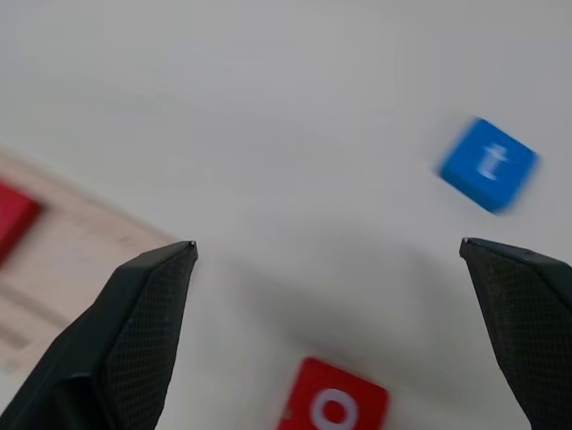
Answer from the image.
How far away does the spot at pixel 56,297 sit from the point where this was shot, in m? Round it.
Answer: about 0.15 m
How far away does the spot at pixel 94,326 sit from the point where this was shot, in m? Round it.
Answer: about 0.06 m
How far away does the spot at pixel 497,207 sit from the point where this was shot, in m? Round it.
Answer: about 0.16 m
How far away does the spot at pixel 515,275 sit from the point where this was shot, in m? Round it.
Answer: about 0.08 m
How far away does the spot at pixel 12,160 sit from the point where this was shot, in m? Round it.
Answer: about 0.17 m
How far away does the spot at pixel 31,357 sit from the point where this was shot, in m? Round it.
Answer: about 0.14 m
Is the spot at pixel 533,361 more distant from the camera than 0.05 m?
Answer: yes
